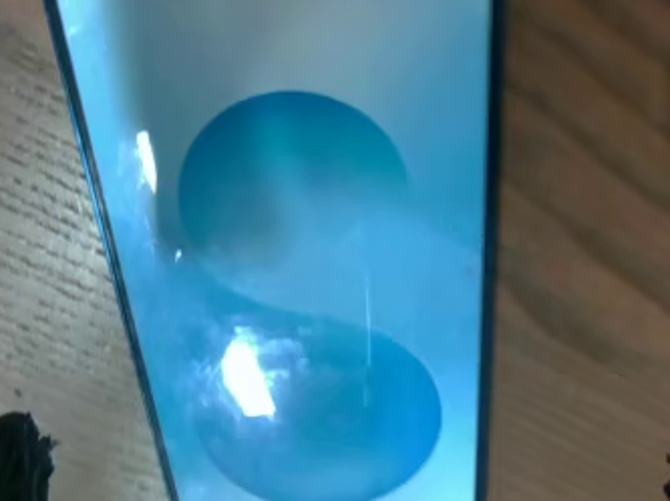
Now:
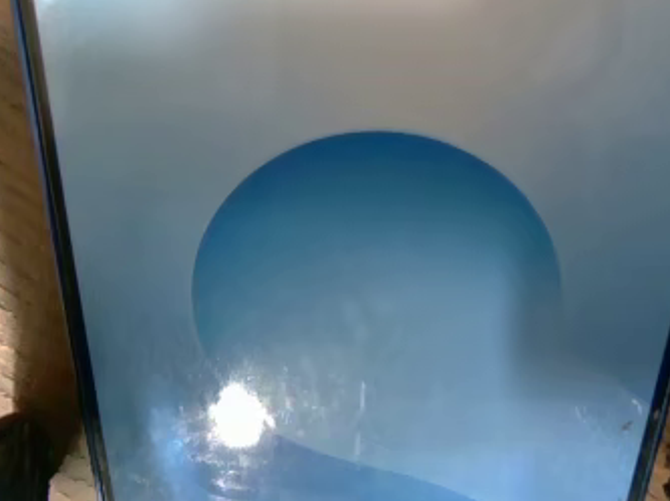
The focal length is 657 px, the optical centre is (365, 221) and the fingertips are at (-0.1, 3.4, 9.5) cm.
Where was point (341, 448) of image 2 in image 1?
[290, 305]
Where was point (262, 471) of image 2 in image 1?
[239, 324]
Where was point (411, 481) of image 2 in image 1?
[338, 325]
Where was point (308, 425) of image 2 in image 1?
[260, 287]
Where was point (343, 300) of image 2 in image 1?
[271, 197]
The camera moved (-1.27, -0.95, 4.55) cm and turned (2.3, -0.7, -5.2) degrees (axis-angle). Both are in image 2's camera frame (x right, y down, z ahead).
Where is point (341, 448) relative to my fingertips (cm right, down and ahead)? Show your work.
Same point in image 1: (290, 305)
Lens distortion: small
Without the rotation = (290, 305) rotated by (-2.3, 0.7, 5.2) degrees = (289, 325)
Disparity in y = 325 − 448 = -123 px
Pixels from centre = 325 − 221 = 104 px
Depth = (focal length × move down − pixels from centre × move ahead) ÷ disparity = (657 × (-0.95) − 104 × 4.55) ÷ (-123) = (-624.15 − 473.2) ÷ (-123) = -1097.35 ÷ (-123) = 8.9 cm
Right of the camera = (x − centre x) × depth ÷ focal length = (341 − 365) × 8.9 ÷ 657 = -0.3 cm
Down from the camera = (y − centre y) × depth ÷ focal length = (448 − 221) × 8.9 ÷ 657 = 3.1 cm
From the fingertips = (right, down, depth) − fingertips = (-0.3, 3.1, 8.9) − (-0.1, 3.4, 9.5) = (-0.2, -0.3, -0.6) cm
Would the fingertips close on that exact spot? yes
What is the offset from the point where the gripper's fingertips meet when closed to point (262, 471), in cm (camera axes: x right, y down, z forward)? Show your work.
Same point in image 1: (239, 324)
Lens distortion: small
Without the rotation = (239, 324) rotated by (-2.3, 0.7, 5.2) degrees = (236, 339)
Disparity in y = 339 − 471 = -132 px
Pixels from centre = 339 − 221 = 118 px
Depth = (focal length × move down − pixels from centre × move ahead) ÷ disparity = (657 × (-0.95) − 118 × 4.55) ÷ (-132) = (-624.15 − 536.9) ÷ (-132) = -1161.05 ÷ (-132) = 8.8 cm
Right of the camera = (x − centre x) × depth ÷ focal length = (262 − 365) × 8.8 ÷ 657 = -1.4 cm
Down from the camera = (y − centre y) × depth ÷ focal length = (471 − 221) × 8.8 ÷ 657 = 3.3 cm
From the fingertips = (right, down, depth) − fingertips = (-1.4, 3.3, 8.8) − (-0.1, 3.4, 9.5) = (-1.3, -0.1, -0.7) cm
Would the fingertips close on that exact spot? yes
